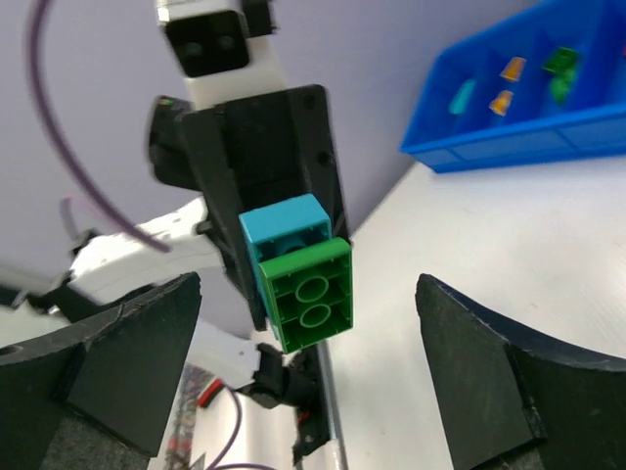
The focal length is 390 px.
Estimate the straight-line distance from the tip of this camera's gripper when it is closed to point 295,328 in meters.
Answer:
0.024

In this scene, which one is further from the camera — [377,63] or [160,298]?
[377,63]

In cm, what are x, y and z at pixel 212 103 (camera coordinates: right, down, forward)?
(-6.3, -7.5, 22.1)

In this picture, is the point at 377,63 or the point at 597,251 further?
the point at 377,63

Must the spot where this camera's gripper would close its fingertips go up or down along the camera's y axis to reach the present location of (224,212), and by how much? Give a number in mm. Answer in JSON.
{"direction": "up", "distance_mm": 29}

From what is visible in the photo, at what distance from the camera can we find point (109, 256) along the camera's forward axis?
398mm

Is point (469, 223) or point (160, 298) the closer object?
point (160, 298)

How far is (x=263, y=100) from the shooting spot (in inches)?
8.46

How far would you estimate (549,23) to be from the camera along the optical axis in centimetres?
50.4

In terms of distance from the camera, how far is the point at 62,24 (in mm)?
547

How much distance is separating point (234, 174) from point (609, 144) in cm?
40.0

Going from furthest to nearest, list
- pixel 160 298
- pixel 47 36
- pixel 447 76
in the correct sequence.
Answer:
pixel 447 76 → pixel 47 36 → pixel 160 298

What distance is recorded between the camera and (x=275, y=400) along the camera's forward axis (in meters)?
0.631

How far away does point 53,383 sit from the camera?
0.068m

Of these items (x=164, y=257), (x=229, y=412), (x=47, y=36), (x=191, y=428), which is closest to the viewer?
(x=164, y=257)

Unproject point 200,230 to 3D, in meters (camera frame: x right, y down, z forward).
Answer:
(-0.112, -0.002, 0.357)

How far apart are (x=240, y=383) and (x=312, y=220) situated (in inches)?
20.65

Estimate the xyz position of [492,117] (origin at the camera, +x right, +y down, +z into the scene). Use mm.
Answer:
(266, -178, 591)

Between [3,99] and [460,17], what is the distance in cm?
74.0

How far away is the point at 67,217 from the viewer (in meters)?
0.709

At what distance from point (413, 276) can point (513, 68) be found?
0.349 meters

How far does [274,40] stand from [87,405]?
0.644 metres

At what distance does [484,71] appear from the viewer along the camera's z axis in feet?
1.920

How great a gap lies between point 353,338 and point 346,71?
18.10 inches

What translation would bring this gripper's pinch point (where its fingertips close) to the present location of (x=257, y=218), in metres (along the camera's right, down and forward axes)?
(-0.019, -0.024, 0.002)

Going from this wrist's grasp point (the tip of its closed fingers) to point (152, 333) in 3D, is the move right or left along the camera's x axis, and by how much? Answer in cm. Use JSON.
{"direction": "left", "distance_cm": 4.2}

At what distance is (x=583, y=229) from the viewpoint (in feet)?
1.348
